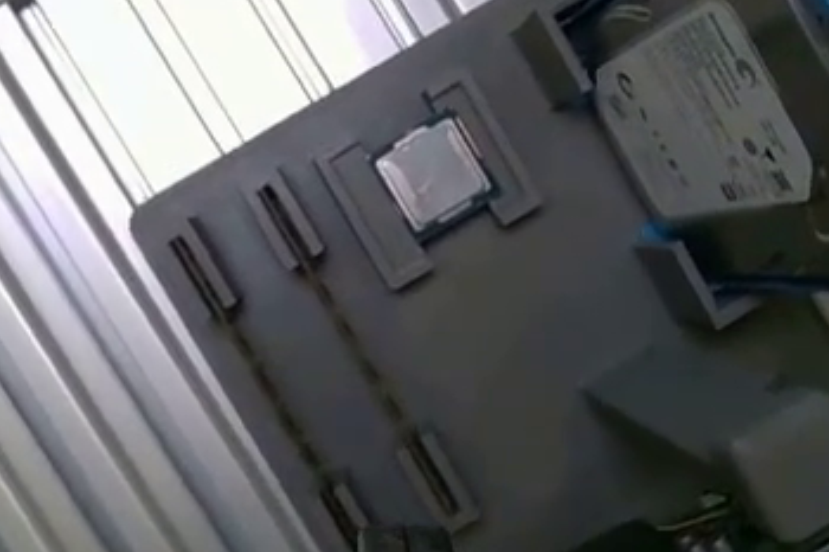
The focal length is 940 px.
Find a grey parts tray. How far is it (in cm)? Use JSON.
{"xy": [408, 278], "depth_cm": 33.9}
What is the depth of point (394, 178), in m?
0.336
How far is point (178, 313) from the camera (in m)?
0.348
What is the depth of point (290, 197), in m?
0.325
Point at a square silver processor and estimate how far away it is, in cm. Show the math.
Position in the image: (434, 174)
Endpoints: (412, 134), (454, 219)
Apparent span = sqrt((454 - 412)^2 + (219 - 134)^2) = 95 px
Physical span: about 3.4 cm
Distance = focal length * physical span / apparent span = 940 * 3.4 / 95 = 33.6 cm
